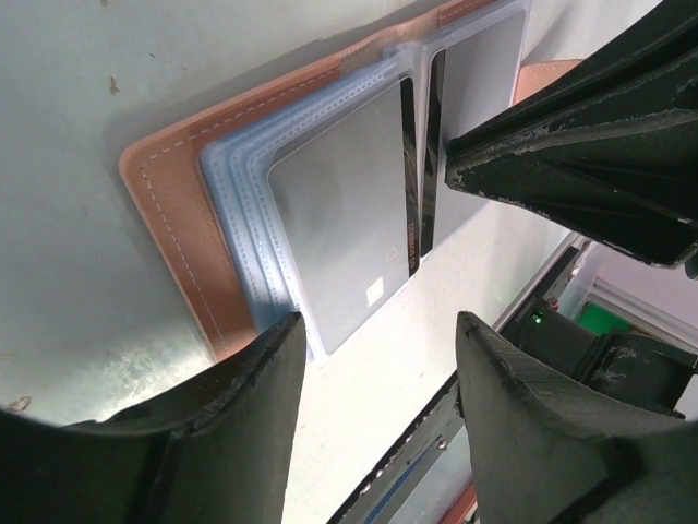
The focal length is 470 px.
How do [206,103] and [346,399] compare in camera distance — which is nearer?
[206,103]

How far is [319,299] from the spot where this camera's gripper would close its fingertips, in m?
0.020

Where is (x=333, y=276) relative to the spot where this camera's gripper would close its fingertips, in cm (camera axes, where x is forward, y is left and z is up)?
(0.1, 1.5, 1.4)

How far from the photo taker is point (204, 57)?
9.8cm

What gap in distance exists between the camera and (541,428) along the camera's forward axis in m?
0.064

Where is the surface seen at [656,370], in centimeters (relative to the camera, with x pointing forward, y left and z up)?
(35.0, -24.3, -8.6)

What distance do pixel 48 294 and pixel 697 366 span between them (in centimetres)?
41.5

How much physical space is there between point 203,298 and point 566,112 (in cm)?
11.2

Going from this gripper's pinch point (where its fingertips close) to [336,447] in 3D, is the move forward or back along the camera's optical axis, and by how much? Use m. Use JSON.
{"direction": "forward", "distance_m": 0.106}

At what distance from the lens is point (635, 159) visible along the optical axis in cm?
12.8

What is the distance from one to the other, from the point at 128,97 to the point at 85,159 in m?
0.014

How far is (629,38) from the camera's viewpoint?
124mm

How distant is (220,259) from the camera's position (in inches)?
4.81

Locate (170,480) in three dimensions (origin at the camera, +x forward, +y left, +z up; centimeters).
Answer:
(5.7, 2.1, -2.6)

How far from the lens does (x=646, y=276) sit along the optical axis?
683mm

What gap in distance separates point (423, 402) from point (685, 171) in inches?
9.90

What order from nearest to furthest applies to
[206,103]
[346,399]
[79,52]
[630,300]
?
[79,52] < [206,103] < [346,399] < [630,300]

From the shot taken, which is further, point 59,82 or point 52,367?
point 52,367

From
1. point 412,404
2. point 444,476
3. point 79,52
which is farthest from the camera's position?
point 444,476

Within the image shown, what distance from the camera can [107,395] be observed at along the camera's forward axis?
122 mm

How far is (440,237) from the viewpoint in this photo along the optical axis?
0.198 meters

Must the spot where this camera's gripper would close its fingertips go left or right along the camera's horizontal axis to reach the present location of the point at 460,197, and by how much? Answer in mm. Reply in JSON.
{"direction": "right", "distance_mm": 37}

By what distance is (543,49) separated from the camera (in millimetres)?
210

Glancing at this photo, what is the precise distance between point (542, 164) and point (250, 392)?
0.109 meters

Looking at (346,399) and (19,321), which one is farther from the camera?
(346,399)

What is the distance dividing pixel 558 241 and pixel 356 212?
0.337 metres

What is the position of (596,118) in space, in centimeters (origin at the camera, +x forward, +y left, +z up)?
(11.9, -6.5, 3.8)
